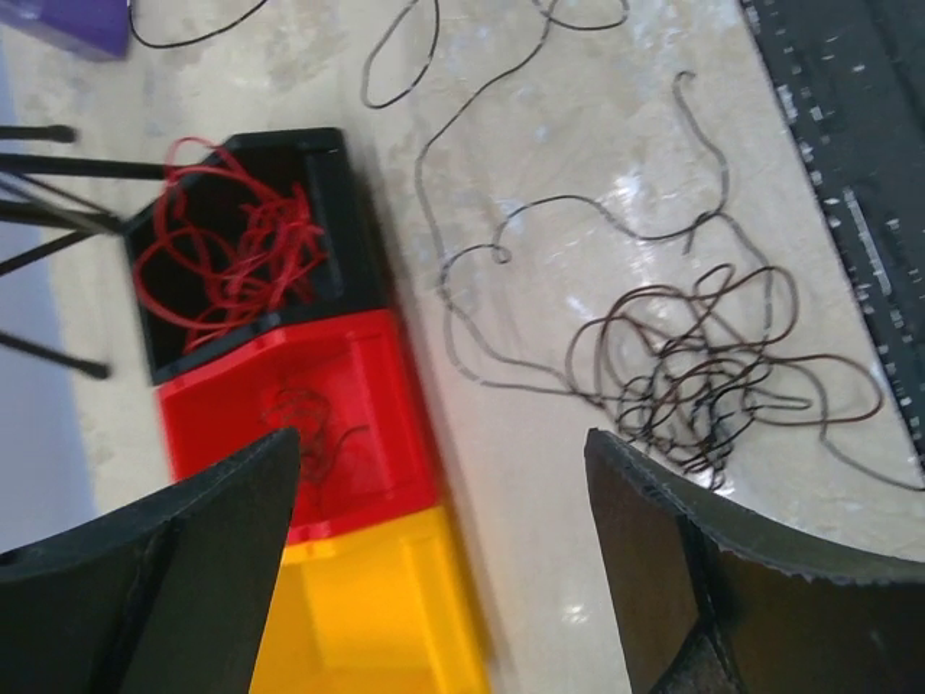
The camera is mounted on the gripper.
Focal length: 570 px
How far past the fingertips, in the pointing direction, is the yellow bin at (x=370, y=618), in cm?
Roughly 4.3 cm ahead of the tips.
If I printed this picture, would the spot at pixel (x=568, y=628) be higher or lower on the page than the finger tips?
The spot at pixel (x=568, y=628) is lower in the picture.
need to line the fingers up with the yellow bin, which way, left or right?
From what I can see, left.
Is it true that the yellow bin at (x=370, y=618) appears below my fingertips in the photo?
Yes.
